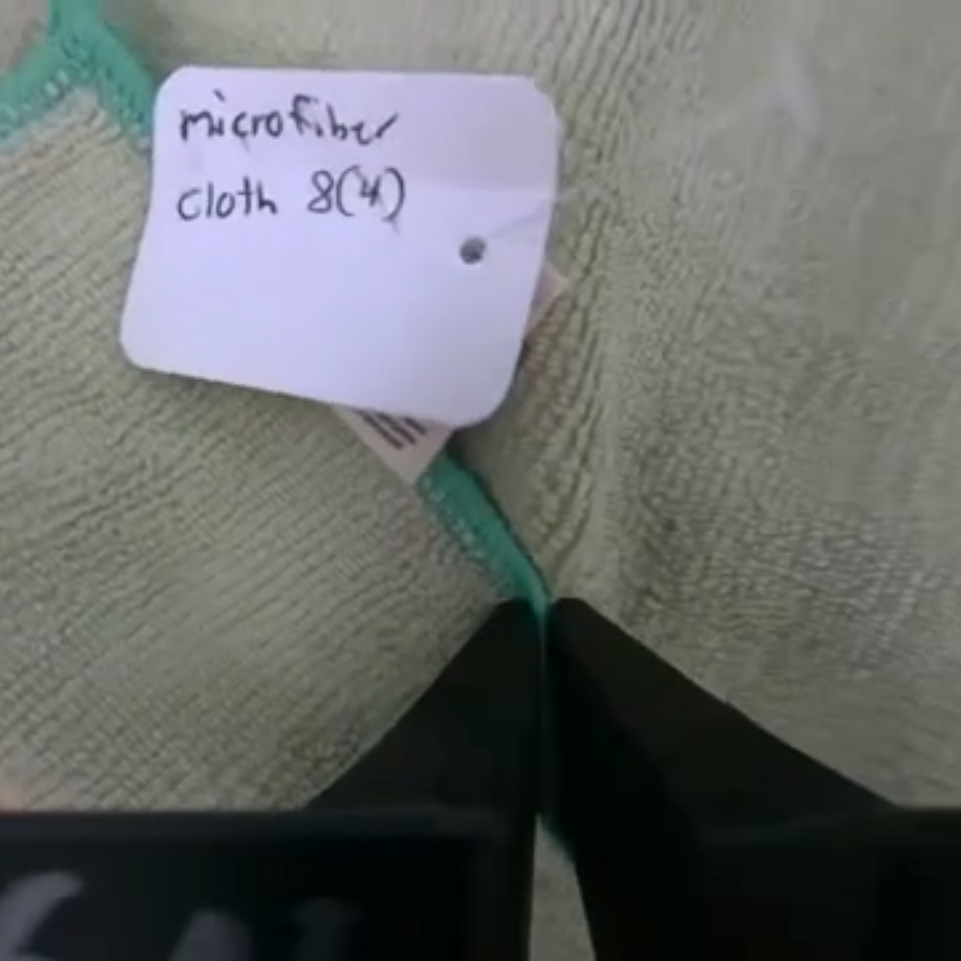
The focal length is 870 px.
**Give me the width of the little white label located at (337,265), please. Measure in m. Just the number.**
0.048

